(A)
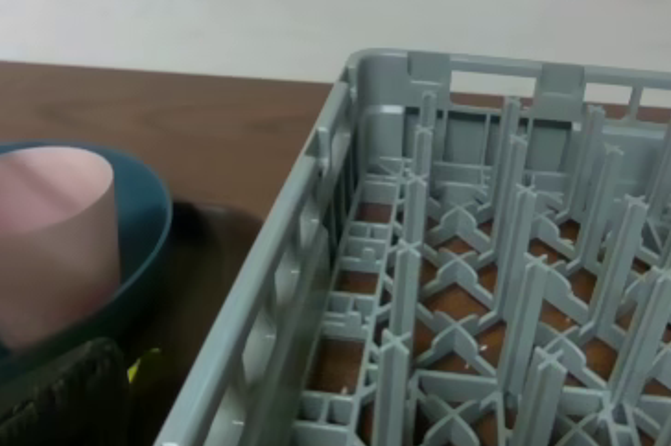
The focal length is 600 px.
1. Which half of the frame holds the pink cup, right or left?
Left.
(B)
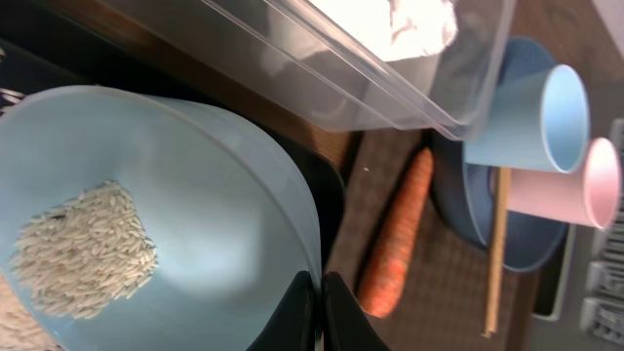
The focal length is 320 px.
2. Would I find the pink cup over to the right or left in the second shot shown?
Right.
